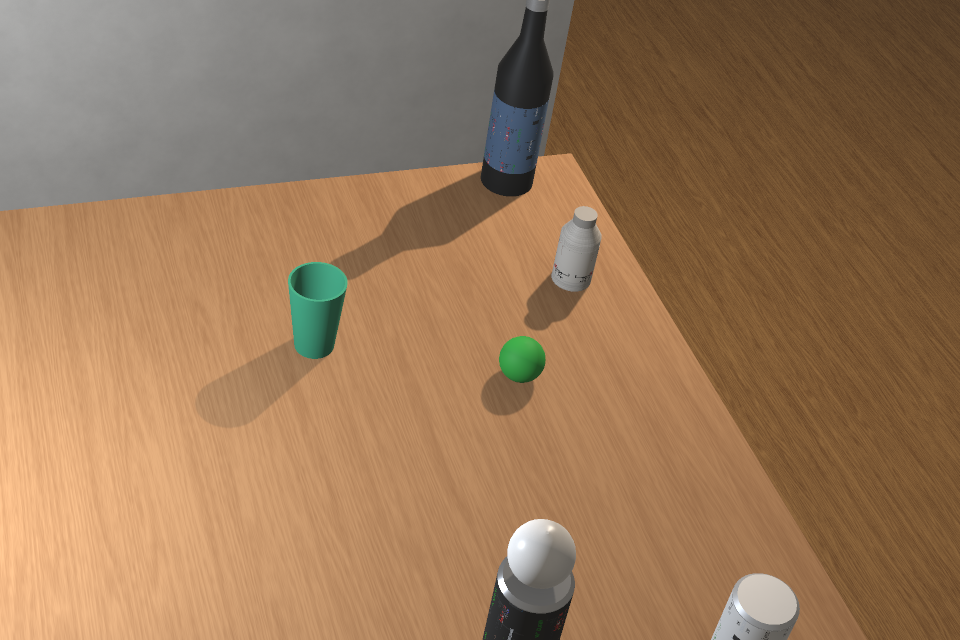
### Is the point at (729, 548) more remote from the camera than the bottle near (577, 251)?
no

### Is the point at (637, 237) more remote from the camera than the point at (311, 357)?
yes

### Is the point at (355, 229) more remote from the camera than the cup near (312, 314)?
yes

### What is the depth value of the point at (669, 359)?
The estimated depth of the point at (669, 359) from the camera is 168 cm.

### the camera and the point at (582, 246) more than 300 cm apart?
no

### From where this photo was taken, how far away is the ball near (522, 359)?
Looking through the camera, the ball near (522, 359) is about 158 cm away.

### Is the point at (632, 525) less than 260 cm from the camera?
yes

